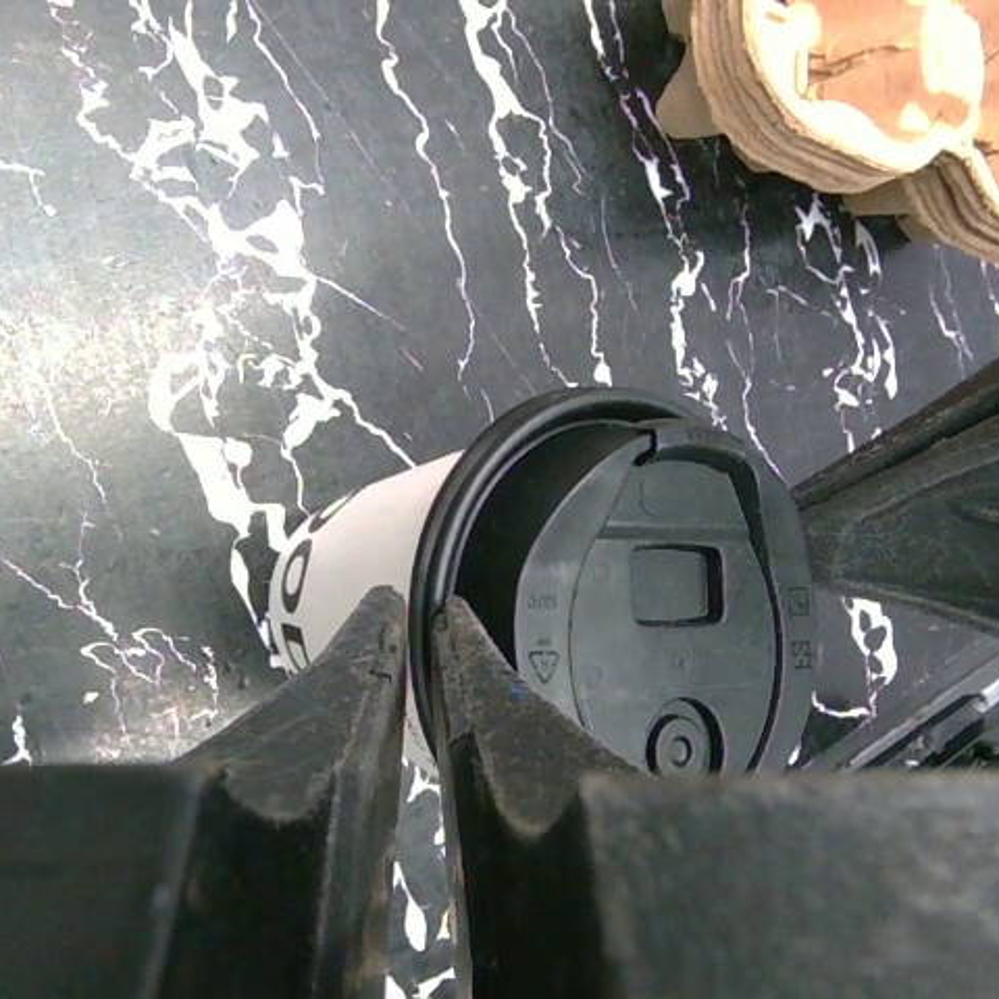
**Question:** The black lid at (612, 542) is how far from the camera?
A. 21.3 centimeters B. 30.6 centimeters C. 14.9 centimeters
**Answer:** C. 14.9 centimeters

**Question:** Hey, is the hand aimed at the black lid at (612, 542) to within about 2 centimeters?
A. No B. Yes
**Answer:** A. No

